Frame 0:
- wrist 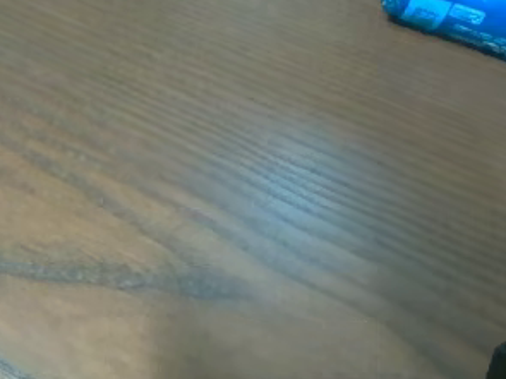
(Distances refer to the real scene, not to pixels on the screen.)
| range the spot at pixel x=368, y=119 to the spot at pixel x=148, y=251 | 11 centimetres |
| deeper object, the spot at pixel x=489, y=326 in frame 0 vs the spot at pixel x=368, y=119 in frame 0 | The spot at pixel x=368, y=119 in frame 0 |
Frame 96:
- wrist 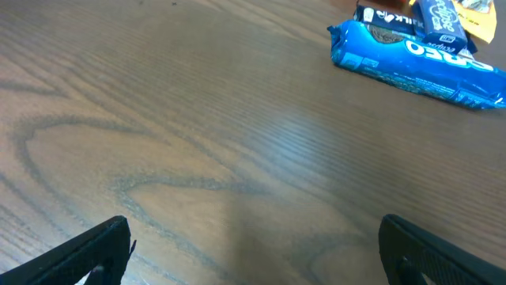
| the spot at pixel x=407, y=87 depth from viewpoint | 26 centimetres |
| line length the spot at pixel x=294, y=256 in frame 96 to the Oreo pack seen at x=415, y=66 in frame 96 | 20 centimetres |
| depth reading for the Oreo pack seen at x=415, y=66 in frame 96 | 24 centimetres |
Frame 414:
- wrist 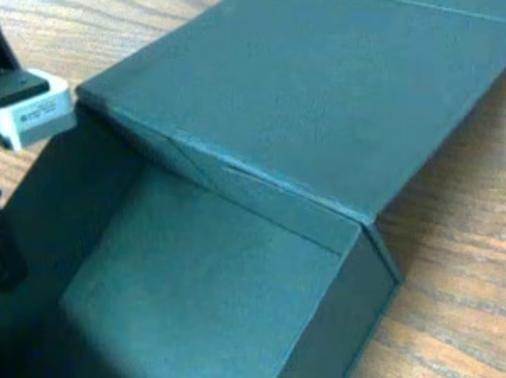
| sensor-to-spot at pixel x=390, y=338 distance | 28 centimetres |
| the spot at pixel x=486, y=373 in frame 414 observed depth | 25 centimetres |
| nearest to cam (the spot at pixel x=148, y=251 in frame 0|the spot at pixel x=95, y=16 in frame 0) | The spot at pixel x=148, y=251 in frame 0 |
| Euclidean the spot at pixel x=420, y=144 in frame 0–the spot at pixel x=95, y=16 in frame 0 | 16 centimetres |
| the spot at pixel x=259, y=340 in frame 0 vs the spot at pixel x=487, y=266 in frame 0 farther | The spot at pixel x=487, y=266 in frame 0 |
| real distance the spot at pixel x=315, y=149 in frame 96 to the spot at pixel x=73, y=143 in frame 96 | 20 centimetres |
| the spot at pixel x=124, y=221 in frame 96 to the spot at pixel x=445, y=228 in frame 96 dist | 22 centimetres |
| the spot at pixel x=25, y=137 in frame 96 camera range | 20 centimetres |
